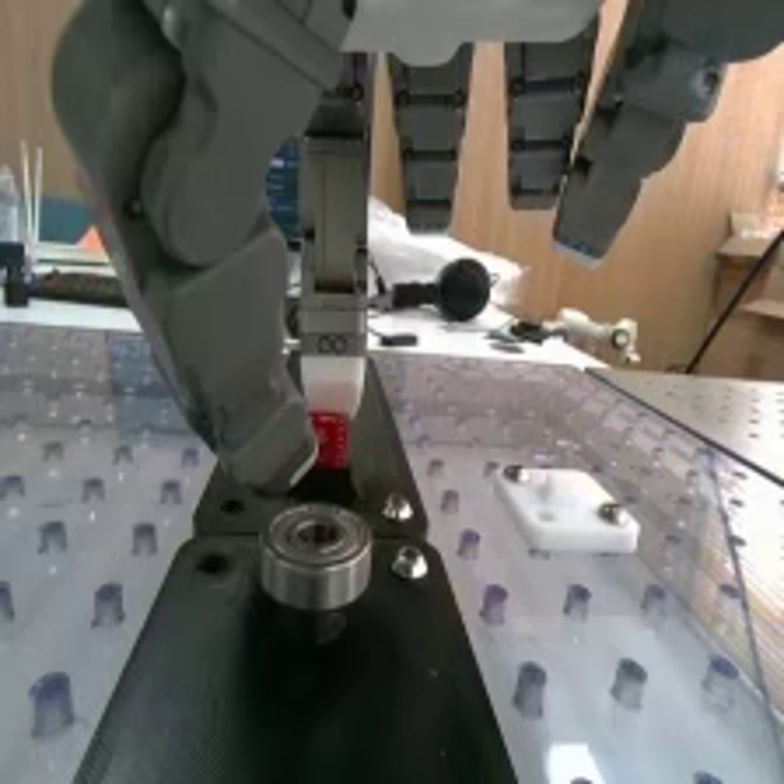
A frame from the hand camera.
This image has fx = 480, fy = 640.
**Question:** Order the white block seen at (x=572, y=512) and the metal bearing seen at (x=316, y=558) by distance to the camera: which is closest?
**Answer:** the metal bearing

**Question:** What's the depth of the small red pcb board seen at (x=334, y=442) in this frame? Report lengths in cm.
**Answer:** about 15.2 centimeters

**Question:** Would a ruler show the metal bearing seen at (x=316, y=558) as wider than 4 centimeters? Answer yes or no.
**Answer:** no

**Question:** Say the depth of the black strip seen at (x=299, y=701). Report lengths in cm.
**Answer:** about 8.7 centimeters

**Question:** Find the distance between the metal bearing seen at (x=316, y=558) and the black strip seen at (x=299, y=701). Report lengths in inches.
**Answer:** about 0.8 inches

